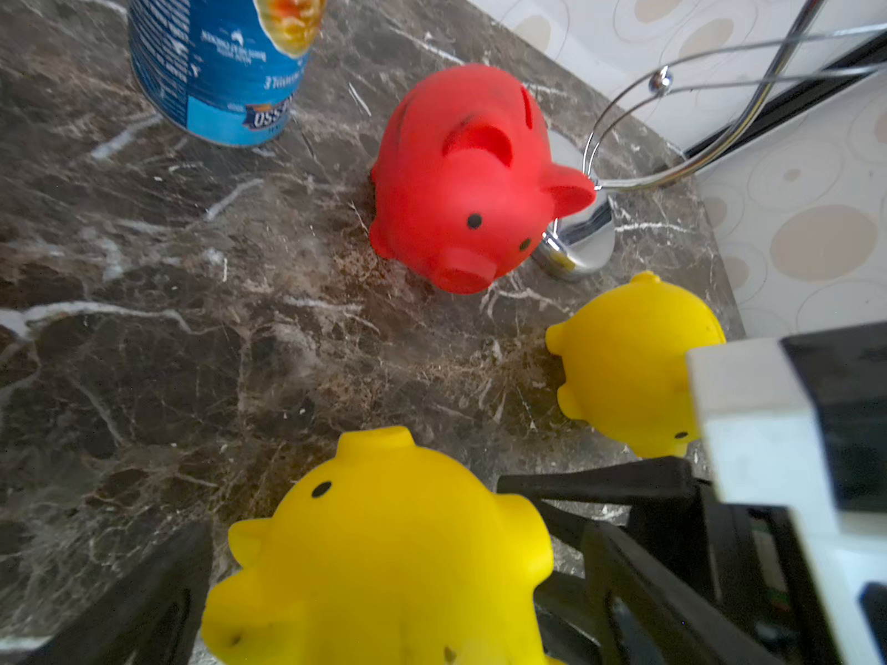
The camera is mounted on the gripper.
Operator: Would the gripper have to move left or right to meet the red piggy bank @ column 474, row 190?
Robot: Right
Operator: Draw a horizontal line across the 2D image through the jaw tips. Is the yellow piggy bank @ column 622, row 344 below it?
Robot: No
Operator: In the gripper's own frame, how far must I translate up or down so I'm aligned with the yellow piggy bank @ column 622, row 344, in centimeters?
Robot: Down by 3.2cm
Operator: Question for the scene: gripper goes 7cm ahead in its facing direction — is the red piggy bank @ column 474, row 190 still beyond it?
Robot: Yes
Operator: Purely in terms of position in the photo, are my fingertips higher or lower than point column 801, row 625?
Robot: Higher
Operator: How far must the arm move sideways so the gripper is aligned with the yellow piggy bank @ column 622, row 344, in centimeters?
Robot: Right by 15.3cm
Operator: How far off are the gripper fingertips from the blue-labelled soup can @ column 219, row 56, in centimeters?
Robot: 19.4cm
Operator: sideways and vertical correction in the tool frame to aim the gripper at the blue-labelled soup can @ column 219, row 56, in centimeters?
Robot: Left by 7.7cm; up by 11.5cm
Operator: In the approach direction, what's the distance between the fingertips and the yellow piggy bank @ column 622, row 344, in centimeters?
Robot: 15.6cm
